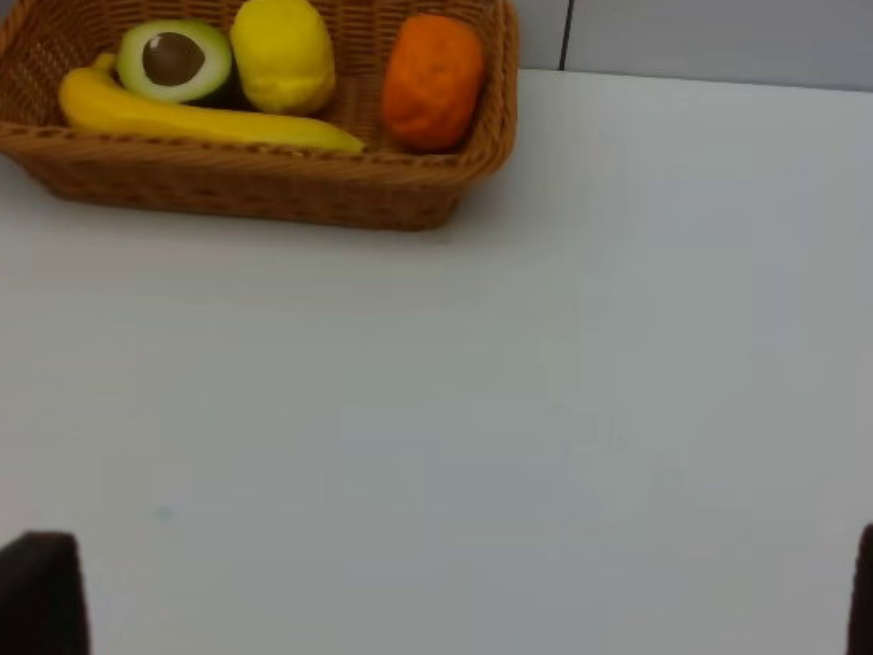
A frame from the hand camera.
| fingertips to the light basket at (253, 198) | 44.0cm |
